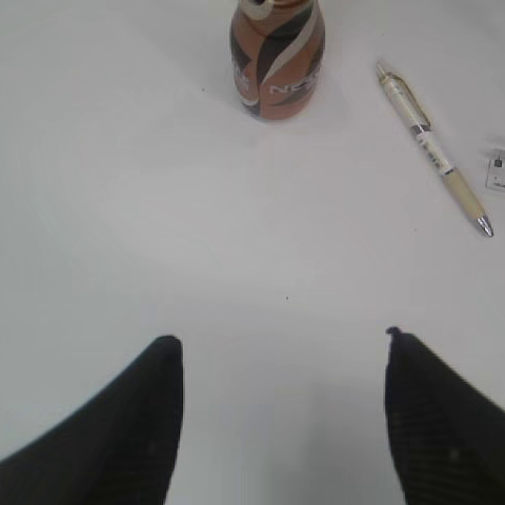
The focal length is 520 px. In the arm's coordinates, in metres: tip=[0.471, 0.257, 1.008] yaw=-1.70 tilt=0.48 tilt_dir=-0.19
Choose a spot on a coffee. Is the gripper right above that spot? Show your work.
Coffee: pixel (277, 56)
Spot straight below the gripper: (268, 320)
Error right in the picture ~ 0.002 m
Error up in the picture ~ 0.147 m
Picture right, in the arm's axes = (cos(yaw), sin(yaw)) = (cos(-1.70), sin(-1.70)) = (-0.129, -0.992)
Picture up, in the arm's axes = (-sin(yaw), cos(yaw)) = (0.992, -0.129)
Move = error right * picture right + error up * picture up = 0.002 * (-0.129, -0.992) + 0.147 * (0.992, -0.129) = (0.146, -0.021) m
Target = tip + move = (0.471, 0.257) + (0.146, -0.021) = (0.617, 0.236) m
Length of the move = sqrt(0.146**2 + (-0.021)**2) = 0.148 m
Lined up (within 0.02 m)? 0.148 >= 0.02, so no
